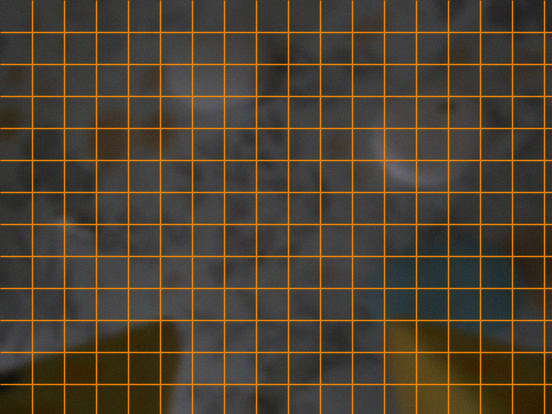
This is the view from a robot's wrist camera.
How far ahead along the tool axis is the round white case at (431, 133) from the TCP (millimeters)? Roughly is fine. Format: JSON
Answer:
{"estimate_mm": 76}
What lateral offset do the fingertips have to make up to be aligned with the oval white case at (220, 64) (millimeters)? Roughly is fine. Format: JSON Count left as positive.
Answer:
{"left_mm": 31}
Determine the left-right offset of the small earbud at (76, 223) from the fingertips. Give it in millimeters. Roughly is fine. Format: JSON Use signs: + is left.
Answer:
{"left_mm": 141}
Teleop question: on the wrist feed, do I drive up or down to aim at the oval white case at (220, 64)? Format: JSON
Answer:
{"estimate": "up"}
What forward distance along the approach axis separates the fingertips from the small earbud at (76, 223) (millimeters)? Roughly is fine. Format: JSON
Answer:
{"estimate_mm": 137}
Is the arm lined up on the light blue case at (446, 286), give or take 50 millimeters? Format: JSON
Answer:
{"estimate": false}
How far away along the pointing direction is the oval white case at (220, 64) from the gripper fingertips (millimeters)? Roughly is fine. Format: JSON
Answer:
{"estimate_mm": 123}
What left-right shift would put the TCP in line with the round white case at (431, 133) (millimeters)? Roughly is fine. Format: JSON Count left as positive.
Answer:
{"left_mm": -66}
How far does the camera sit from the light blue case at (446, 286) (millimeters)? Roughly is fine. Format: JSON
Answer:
{"estimate_mm": 136}
